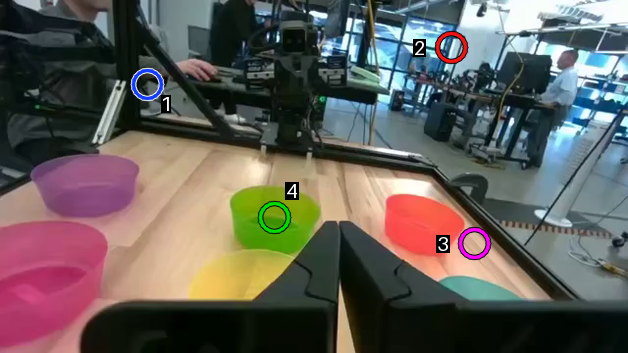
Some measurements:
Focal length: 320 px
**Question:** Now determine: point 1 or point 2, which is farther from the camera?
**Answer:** point 2

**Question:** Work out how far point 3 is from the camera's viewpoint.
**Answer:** about 0.525 m

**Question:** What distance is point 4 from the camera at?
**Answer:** about 0.476 m

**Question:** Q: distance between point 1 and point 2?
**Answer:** about 4.735 m

